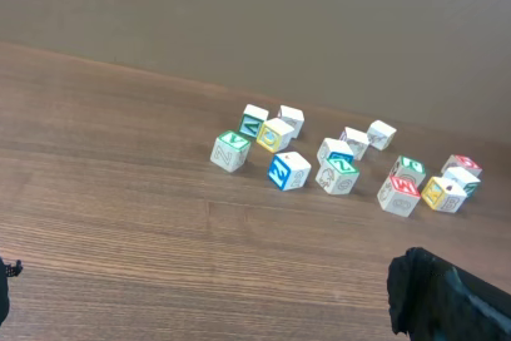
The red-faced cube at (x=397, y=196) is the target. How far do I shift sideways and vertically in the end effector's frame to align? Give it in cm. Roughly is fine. right 21 centimetres and down 19 centimetres
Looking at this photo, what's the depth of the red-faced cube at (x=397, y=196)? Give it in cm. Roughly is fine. 44 centimetres
